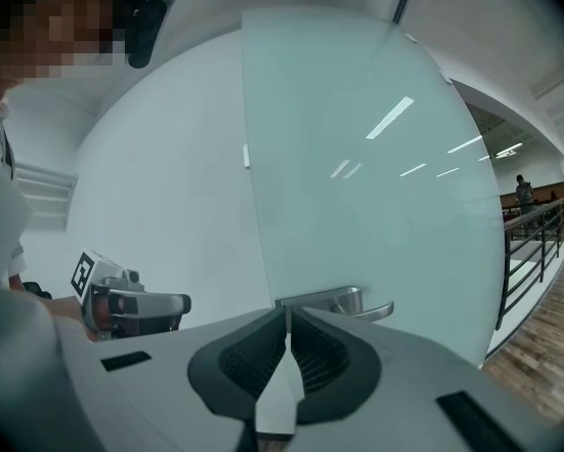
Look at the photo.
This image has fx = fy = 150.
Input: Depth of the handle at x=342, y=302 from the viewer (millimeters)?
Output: 271
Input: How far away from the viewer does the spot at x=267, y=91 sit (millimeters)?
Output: 334
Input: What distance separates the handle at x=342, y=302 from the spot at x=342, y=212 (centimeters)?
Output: 18.0
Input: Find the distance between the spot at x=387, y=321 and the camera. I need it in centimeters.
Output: 28.0
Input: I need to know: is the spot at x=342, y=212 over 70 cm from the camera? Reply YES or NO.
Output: NO.
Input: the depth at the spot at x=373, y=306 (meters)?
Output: 0.282
